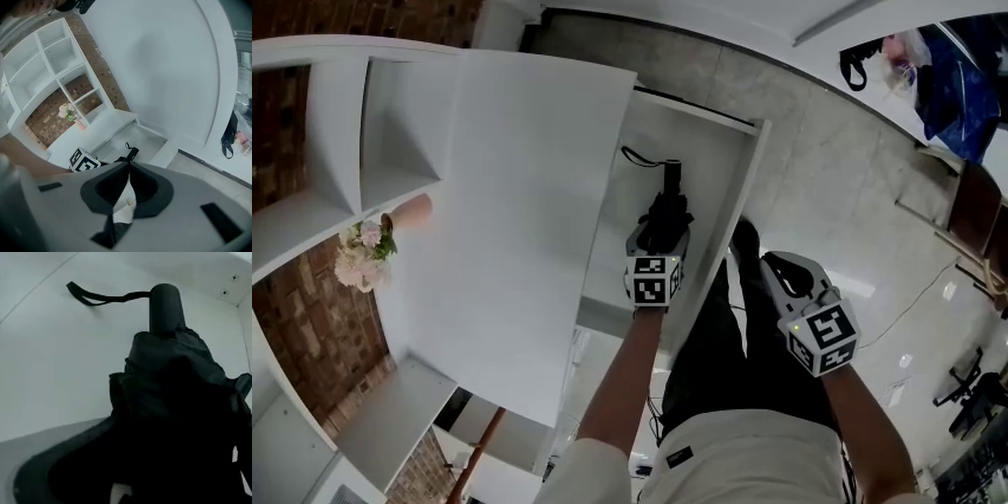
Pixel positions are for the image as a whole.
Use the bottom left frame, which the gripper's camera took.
I want to know how far the point at [215, 274] is from the camera. A rough figure will do.
21 centimetres.
Range to the point at [196, 291]? A rough figure will do.
25 centimetres.
Looking at this photo, what's the depth of the point at [205, 329]? A rough figure will do.
22 centimetres.
How far is the point at [246, 278] from me, looking through this camera? A rough figure will do.
19 centimetres.
What's the distance from my viewpoint to the point at [110, 266]? A rough figure will do.
24 centimetres.
depth of the point at [205, 252]
A rough figure will do.
19 centimetres.
What is the distance between the camera and the point at [223, 322]? A rough figure will do.
22 centimetres.
